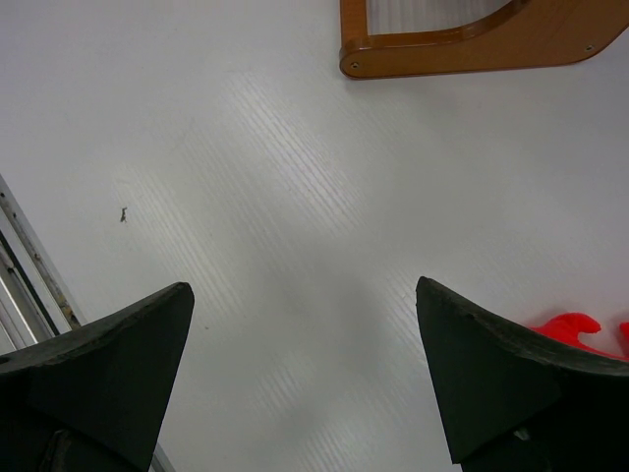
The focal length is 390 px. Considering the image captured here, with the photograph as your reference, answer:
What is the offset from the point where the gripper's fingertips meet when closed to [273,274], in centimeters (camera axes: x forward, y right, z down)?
(14.5, -2.7, 0.8)

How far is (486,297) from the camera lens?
0.278m

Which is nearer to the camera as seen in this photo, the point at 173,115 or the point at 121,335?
the point at 121,335

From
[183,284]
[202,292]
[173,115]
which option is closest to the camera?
[183,284]

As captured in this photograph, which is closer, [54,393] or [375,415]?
[54,393]

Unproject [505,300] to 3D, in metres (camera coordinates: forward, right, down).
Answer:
(0.276, 0.135, 0.044)

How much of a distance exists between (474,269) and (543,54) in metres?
0.164

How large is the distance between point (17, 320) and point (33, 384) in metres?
0.315

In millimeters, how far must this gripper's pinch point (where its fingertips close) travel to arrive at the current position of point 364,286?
144

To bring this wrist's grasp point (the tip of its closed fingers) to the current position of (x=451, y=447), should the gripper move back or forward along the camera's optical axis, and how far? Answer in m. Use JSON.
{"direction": "back", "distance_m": 0.037}

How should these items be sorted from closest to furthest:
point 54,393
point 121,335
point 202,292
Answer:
1. point 54,393
2. point 121,335
3. point 202,292

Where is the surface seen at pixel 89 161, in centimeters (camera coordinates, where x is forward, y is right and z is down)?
(32.1, -18.9, -6.4)

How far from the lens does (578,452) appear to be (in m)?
0.061

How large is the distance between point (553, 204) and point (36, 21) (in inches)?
18.13

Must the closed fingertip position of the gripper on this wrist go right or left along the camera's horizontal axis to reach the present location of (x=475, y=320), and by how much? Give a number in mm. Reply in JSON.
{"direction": "right", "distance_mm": 46}

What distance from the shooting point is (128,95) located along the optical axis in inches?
12.82

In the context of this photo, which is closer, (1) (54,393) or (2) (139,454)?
(1) (54,393)

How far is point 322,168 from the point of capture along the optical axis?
30.2 centimetres

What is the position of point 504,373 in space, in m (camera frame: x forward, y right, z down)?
(0.079, 0.038, 0.027)

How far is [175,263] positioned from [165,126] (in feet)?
0.373

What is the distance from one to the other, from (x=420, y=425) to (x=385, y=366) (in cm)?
4.6

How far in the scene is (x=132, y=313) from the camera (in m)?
0.107

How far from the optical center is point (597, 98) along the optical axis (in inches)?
11.39

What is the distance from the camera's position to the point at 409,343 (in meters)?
0.279

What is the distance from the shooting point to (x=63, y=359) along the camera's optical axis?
0.251ft

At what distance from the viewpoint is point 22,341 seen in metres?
0.308

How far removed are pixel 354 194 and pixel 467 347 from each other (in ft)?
0.683
